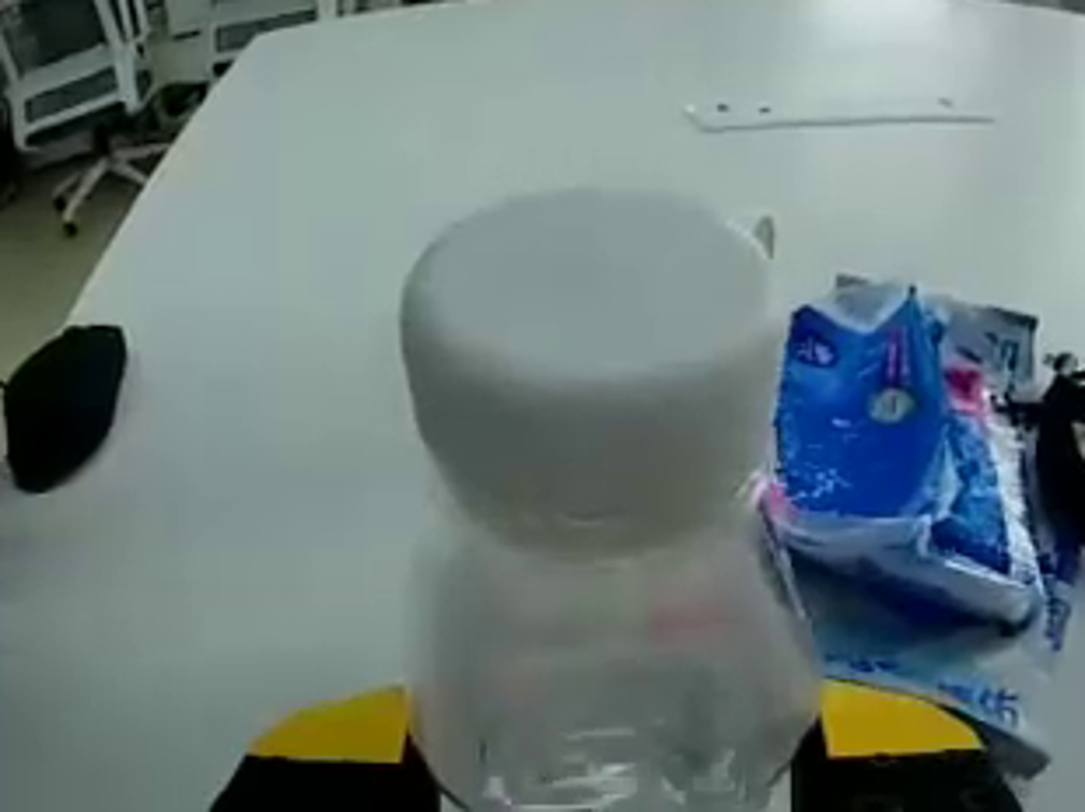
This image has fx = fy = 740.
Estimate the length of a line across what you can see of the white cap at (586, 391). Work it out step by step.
Actual span ≈ 3.1 cm
Opposite edges: (574, 544), (604, 192)
Span in the image = √((604 - 574)² + (544 - 192)²) = 353 px
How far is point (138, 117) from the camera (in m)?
2.45
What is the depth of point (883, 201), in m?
0.45
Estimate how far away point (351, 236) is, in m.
0.42
